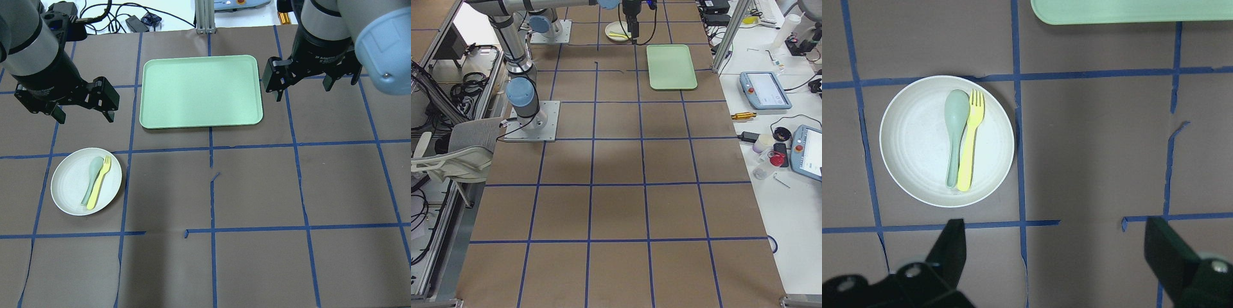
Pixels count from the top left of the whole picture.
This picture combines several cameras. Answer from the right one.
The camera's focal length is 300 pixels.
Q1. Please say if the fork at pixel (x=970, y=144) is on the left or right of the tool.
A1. Pretty sure it's left.

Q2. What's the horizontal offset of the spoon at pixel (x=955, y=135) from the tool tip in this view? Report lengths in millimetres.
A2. 137 millimetres to the left, more or less.

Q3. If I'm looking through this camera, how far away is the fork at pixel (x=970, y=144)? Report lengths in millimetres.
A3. The camera is 456 millimetres from the fork at pixel (x=970, y=144).

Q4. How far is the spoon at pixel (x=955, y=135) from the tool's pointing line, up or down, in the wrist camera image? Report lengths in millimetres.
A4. Around 3 millimetres up, I think.

